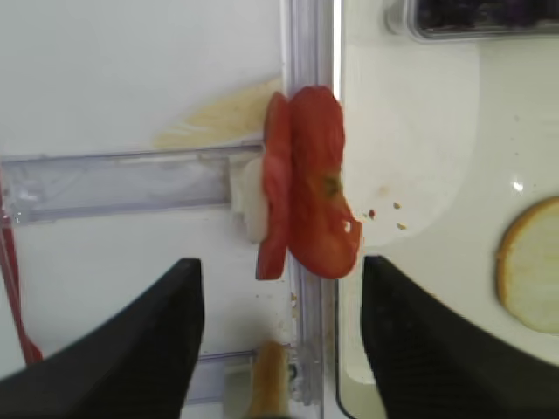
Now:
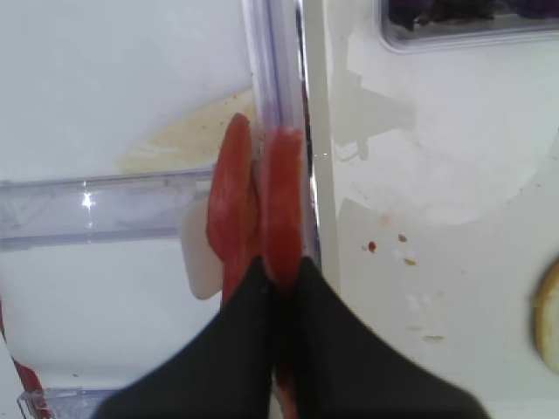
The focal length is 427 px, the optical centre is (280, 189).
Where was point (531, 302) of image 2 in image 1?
[495, 256]
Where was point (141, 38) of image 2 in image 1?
[187, 28]
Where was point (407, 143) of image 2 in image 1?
[403, 125]
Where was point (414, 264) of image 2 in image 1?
[405, 228]
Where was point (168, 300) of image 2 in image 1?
hidden
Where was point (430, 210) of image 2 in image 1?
[419, 182]
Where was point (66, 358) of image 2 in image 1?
[79, 334]
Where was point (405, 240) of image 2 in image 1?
[399, 207]
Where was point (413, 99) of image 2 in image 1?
[409, 89]
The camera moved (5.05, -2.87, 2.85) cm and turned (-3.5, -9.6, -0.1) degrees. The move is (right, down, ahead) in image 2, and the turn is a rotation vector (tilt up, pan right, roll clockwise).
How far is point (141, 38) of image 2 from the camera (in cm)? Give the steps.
Match in image 1: (187, 28)
Lens distortion: small
With the camera's turn undone = (187, 28) rotated by (3.5, 9.6, 0.1) degrees = (259, 1)
Shift in x = 259 − 141 = 118 px
Pixels from centre = 259 − 280 = -21 px
Depth = (focal length × move right − pixels from centre × move ahead) ÷ shift = (427 × 5.05 − (-21) × 2.85) ÷ 118 = (2156.35 − (-59.85)) ÷ 118 = 2216.2 ÷ 118 = 18.8 cm
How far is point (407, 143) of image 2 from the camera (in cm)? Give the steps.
Match in image 1: (403, 125)
Lens distortion: small
With the camera's turn undone = (403, 125) rotated by (3.5, 9.6, 0.1) degrees = (487, 93)
Shift in x = 487 − 407 = 80 px
Pixels from centre = 487 − 280 = 207 px
Depth = (focal length × move right − pixels from centre × move ahead) ÷ shift = (427 × 5.05 − 207 × 2.85) ÷ 80 = (2156.35 − 589.95) ÷ 80 = 1566.4 ÷ 80 = 19.6 cm
